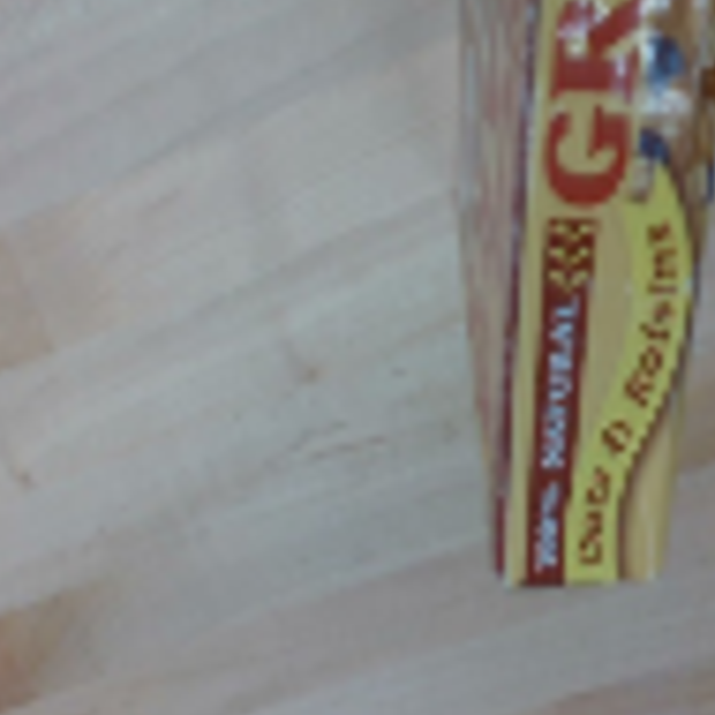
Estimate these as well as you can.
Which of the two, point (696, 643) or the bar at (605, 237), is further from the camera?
I'd go with point (696, 643).

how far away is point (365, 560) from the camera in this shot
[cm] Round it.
Point (365, 560) sits about 36 cm away.

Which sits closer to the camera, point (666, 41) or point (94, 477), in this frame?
That would be point (666, 41).

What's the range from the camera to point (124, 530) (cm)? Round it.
I'd estimate 36 cm.

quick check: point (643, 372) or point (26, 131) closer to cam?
I'd say point (643, 372).

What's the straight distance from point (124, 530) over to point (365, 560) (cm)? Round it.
9 cm or so.

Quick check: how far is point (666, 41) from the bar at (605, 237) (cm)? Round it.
Roughly 3 cm in a straight line.

